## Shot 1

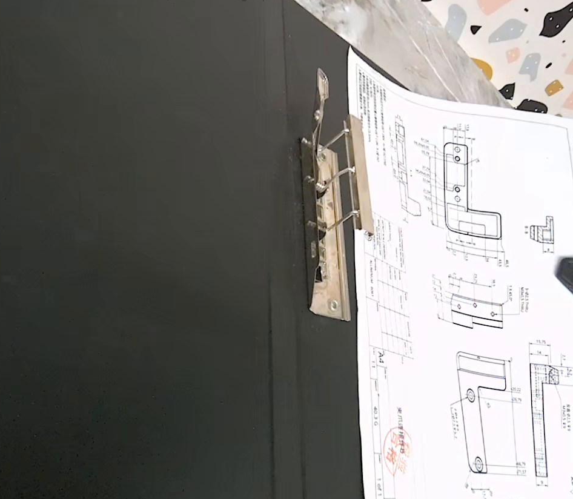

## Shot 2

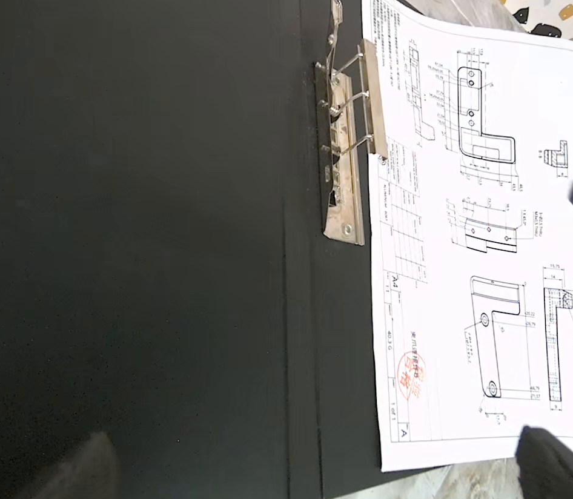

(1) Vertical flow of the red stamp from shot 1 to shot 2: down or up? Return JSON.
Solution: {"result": "up"}
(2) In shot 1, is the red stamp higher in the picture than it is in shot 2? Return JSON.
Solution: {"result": "no"}
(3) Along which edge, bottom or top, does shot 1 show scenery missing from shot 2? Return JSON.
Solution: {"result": "top"}
